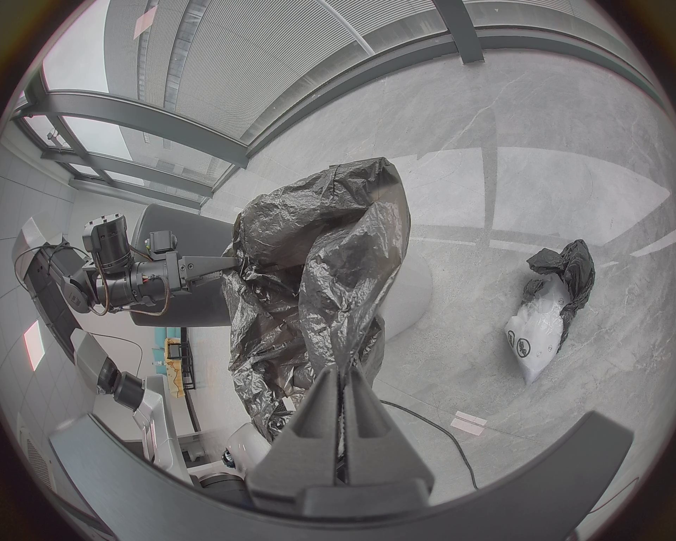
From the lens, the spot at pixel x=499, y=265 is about 23.6cm away.
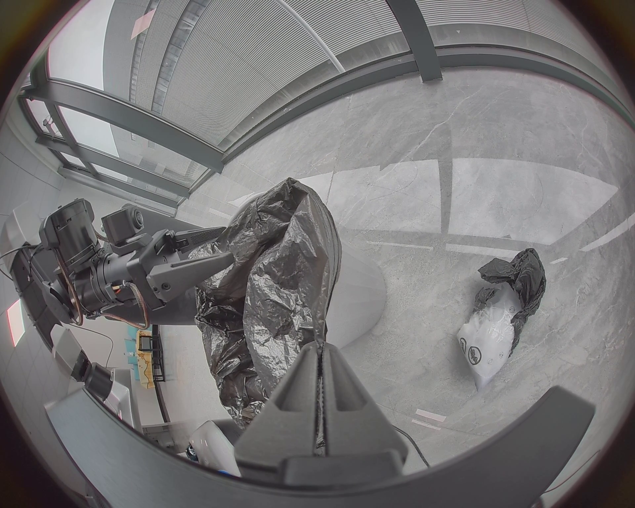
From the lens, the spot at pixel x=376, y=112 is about 41.2cm away.
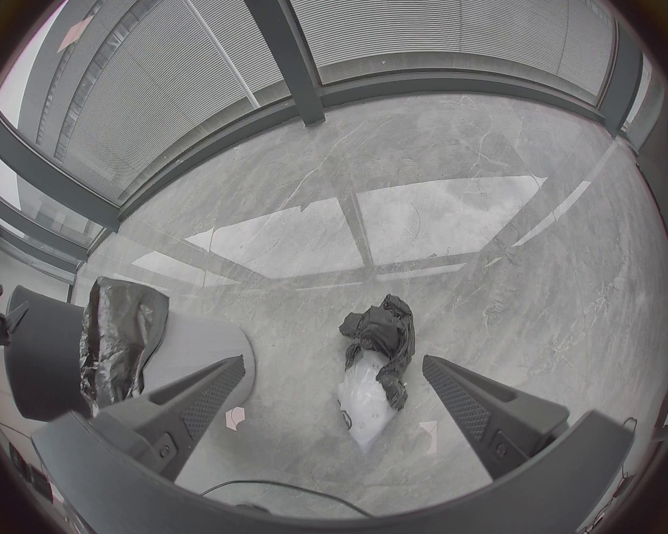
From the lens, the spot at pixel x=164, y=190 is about 66.4cm away.
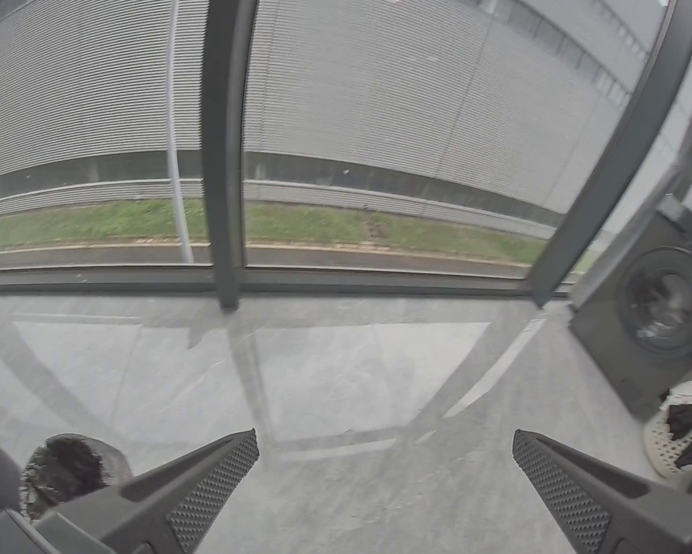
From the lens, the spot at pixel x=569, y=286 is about 133.0cm away.
